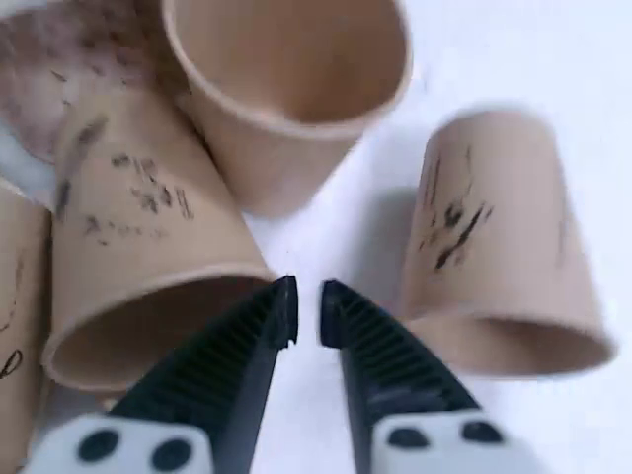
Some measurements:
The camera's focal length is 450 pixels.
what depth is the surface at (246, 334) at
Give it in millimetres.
108 millimetres.

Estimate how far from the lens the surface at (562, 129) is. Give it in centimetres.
23.8 centimetres.

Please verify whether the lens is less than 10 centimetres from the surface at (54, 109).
No.

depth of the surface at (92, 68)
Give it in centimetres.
23.0 centimetres.

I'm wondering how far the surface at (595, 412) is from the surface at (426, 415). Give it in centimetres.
15.2 centimetres.

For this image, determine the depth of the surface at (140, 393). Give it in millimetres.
88 millimetres.

